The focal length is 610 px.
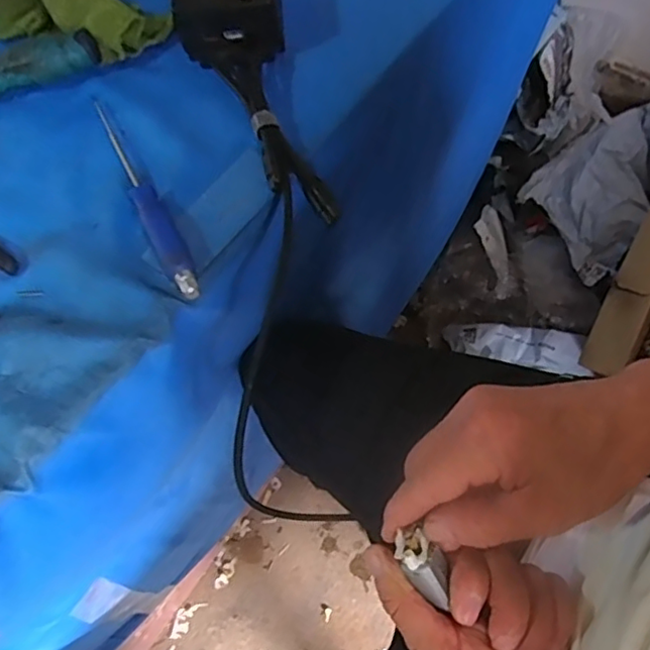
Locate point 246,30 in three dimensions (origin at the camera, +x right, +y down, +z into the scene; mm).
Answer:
(-55, -216, 485)

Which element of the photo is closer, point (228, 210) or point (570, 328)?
point (228, 210)

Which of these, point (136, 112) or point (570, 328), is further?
point (570, 328)

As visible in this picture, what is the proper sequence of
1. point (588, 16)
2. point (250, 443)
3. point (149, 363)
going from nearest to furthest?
point (149, 363) < point (250, 443) < point (588, 16)

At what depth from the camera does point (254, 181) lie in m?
0.451

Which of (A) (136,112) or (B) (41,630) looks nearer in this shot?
(A) (136,112)

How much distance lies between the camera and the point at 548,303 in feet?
3.242

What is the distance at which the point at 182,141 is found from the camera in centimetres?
47.0

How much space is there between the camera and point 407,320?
1089 millimetres

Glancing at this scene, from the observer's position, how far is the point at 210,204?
44.4cm

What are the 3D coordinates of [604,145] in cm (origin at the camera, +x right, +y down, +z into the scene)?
(41.7, -26.6, 90.6)

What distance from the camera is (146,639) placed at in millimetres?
866

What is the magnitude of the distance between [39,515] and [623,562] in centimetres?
33.7

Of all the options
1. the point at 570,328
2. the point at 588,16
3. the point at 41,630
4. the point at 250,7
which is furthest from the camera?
the point at 570,328

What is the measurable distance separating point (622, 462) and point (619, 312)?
65.9cm

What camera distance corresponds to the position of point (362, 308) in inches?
29.61

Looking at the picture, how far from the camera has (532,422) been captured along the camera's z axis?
9.62 inches

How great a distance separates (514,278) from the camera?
39.62 inches

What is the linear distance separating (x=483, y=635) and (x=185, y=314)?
26.6cm

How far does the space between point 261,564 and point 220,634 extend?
0.371ft

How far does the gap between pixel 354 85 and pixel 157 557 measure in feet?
1.569

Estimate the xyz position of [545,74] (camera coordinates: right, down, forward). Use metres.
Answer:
(0.317, -0.356, 0.887)

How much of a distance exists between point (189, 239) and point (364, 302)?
0.351 metres
